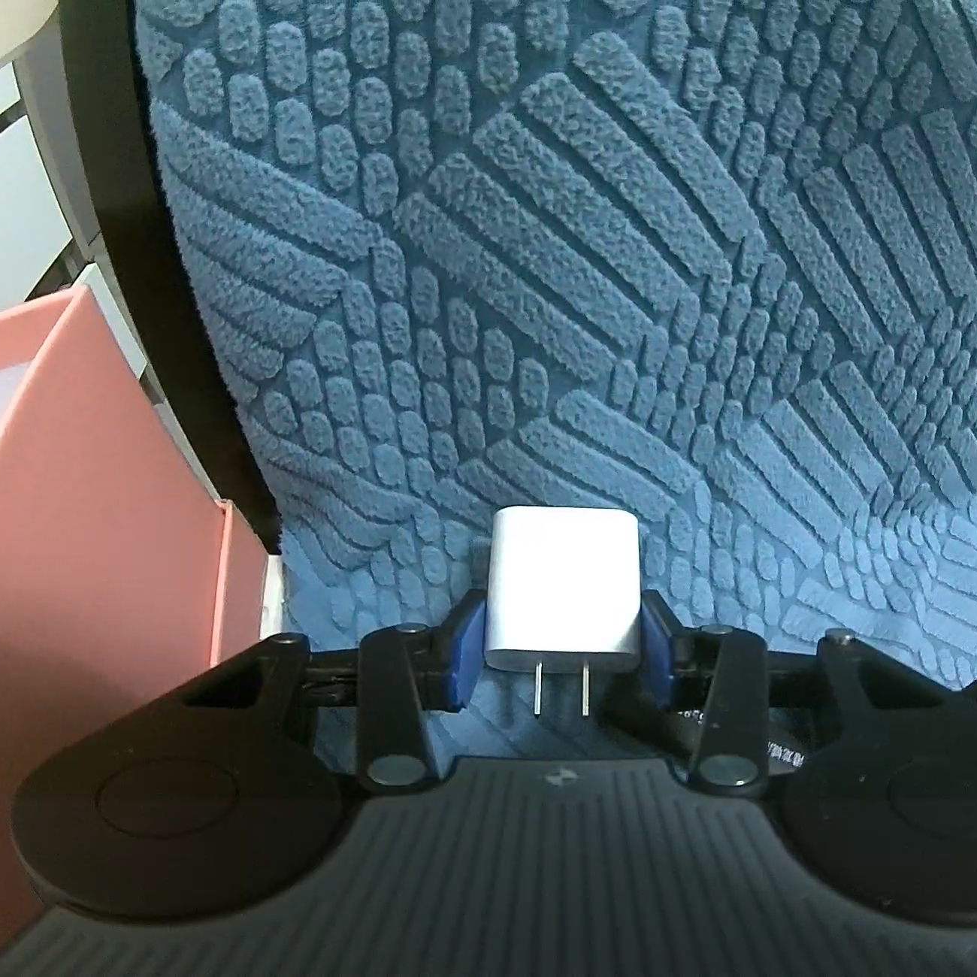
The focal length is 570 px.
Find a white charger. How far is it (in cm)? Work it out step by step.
Position in the image: (563, 602)
Opposite edges: (561, 672), (565, 507)
Size in the image = √((565 - 561)² + (672 - 507)²) = 165 px
Physical size ≈ 4.3 cm
Depth = focal length × physical size / size in the image = 570 × 4.3 / 165 = 14.9 cm
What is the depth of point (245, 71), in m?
0.071
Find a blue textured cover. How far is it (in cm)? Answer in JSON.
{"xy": [797, 282], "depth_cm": 13.3}
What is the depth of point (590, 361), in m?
0.140
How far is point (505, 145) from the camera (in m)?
0.096
